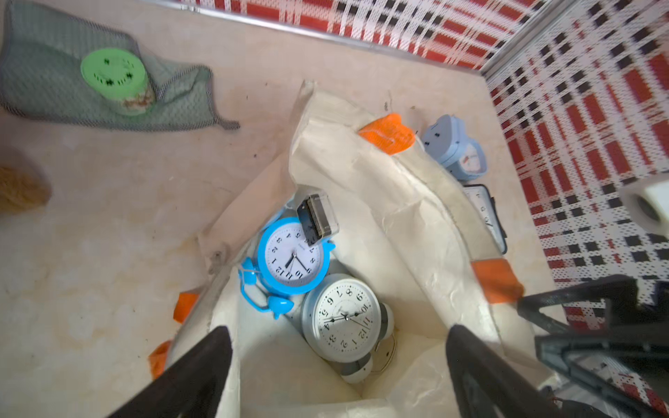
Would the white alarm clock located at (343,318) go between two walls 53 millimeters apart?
No
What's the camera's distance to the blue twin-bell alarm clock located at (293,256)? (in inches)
Roughly 13.6 inches.
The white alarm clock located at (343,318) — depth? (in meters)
The camera is 0.335 meters from the white alarm clock located at (343,318).
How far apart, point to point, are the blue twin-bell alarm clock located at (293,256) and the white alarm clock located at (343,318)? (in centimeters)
I get 10.9 centimeters.
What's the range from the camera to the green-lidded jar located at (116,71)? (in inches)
Estimated at 12.5 inches.
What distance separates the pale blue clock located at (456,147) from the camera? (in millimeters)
Estimated at 456 millimeters.
